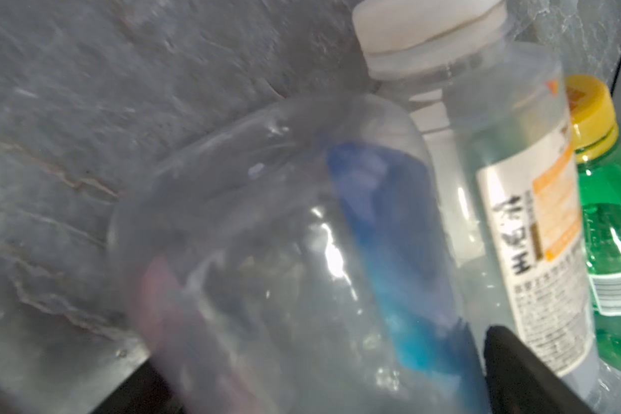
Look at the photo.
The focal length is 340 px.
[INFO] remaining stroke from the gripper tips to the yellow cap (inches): 2
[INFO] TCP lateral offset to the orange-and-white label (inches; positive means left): -2
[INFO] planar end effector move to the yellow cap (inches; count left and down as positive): -4, -2
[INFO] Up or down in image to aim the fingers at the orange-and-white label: up
